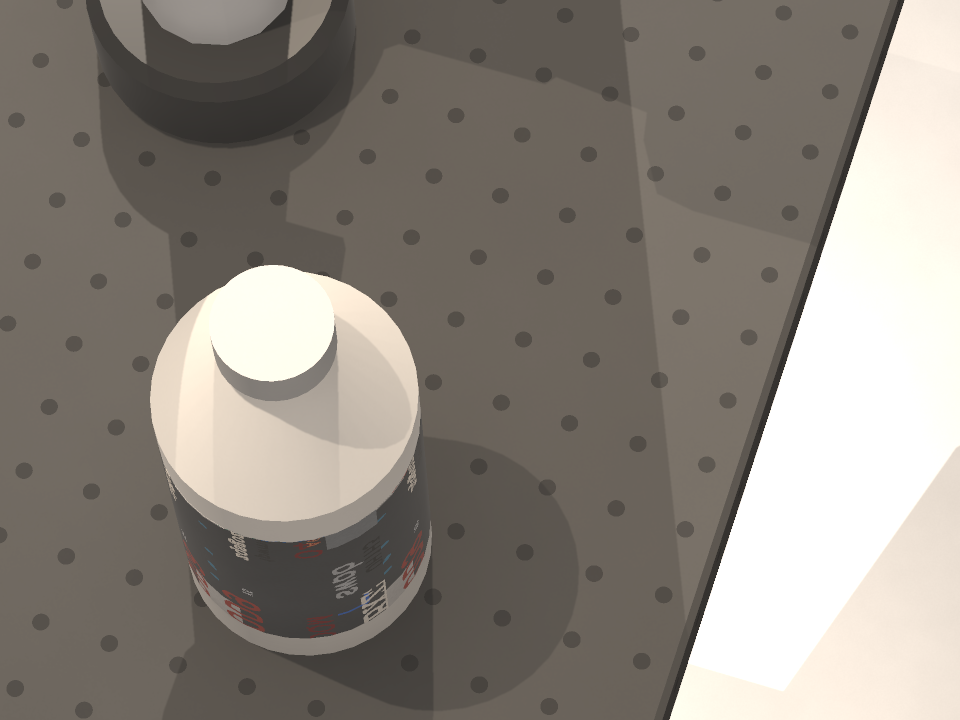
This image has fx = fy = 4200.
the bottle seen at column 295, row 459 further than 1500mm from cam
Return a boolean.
false

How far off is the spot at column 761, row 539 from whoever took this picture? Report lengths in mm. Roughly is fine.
approximately 1916mm

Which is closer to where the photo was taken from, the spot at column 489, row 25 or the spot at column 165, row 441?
the spot at column 165, row 441

